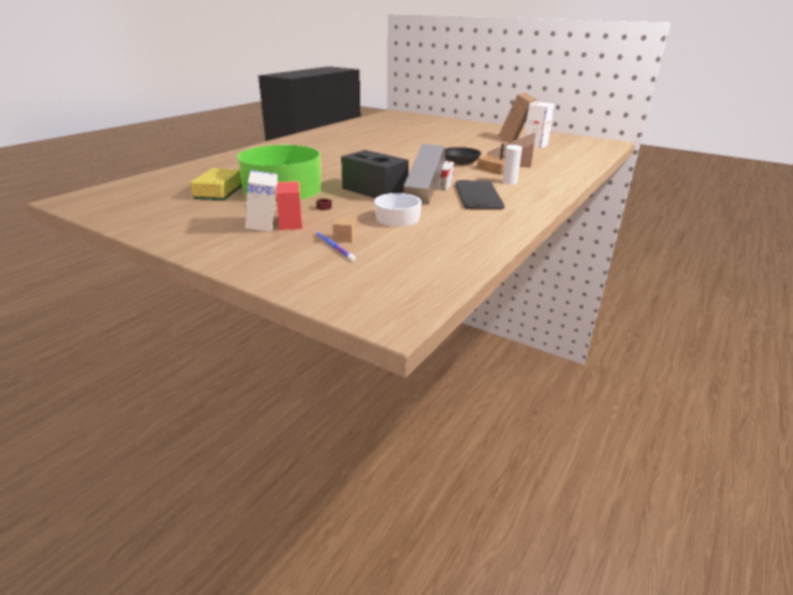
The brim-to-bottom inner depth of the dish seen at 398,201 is 26 mm.
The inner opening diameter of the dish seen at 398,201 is 73 mm.
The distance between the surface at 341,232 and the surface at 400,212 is 111 mm.
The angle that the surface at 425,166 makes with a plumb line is 64°.
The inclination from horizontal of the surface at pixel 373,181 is 90°.
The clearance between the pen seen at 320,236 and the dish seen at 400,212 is 107 mm.
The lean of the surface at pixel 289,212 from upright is 0°.
